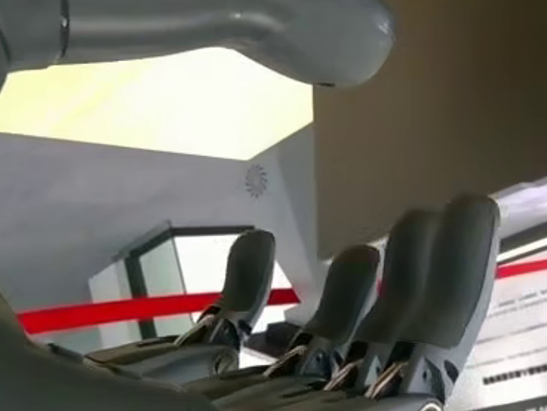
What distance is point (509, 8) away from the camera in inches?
11.19

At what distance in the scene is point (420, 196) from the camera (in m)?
0.289

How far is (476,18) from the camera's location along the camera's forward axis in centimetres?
29.7

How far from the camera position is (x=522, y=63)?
27.0 cm

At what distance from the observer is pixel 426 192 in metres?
0.287

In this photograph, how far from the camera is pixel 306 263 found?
56.37 inches
